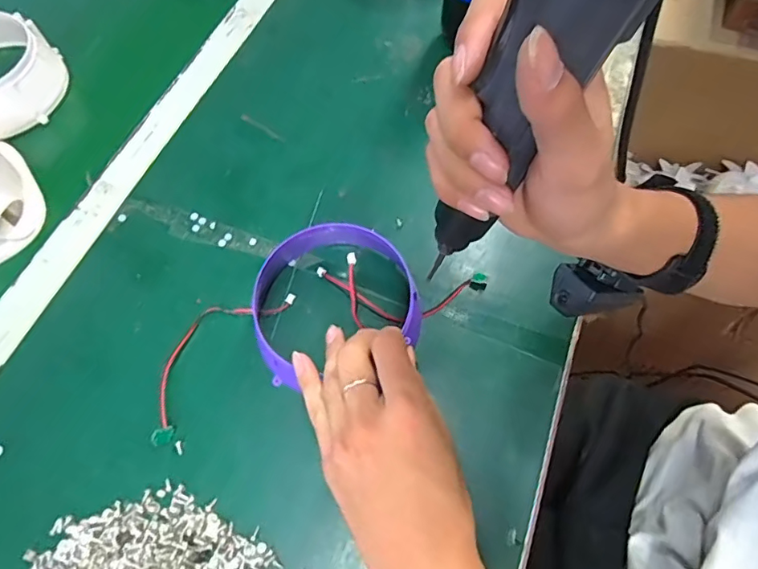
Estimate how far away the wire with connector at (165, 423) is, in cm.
39.3
